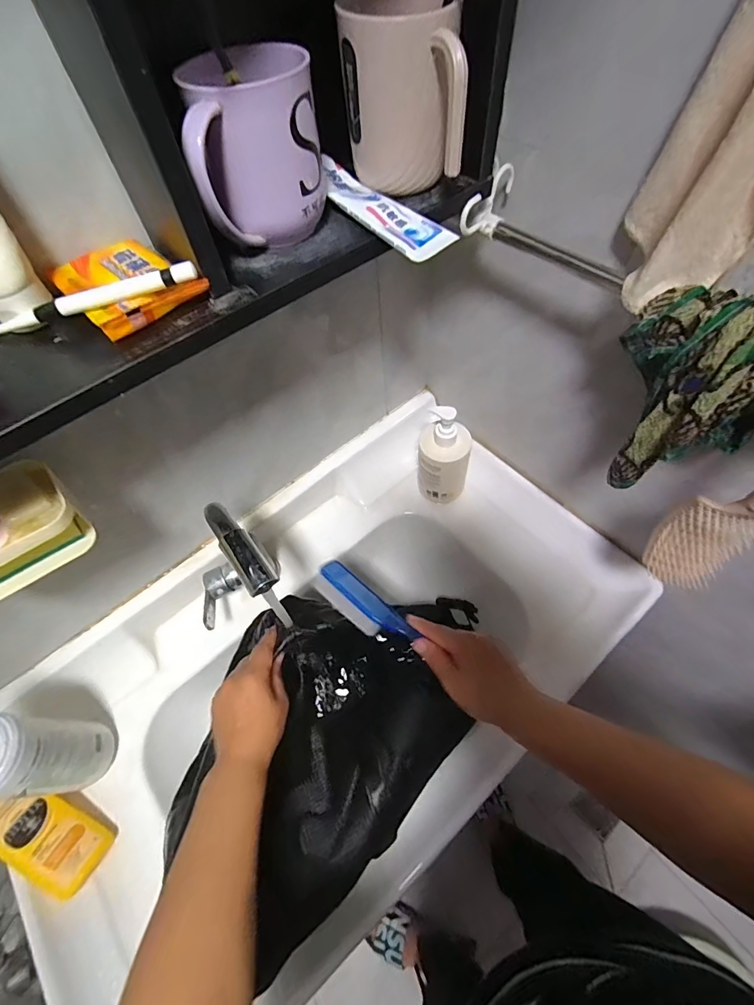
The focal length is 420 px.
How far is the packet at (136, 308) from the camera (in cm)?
29.5
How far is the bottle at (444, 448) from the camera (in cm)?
63.3
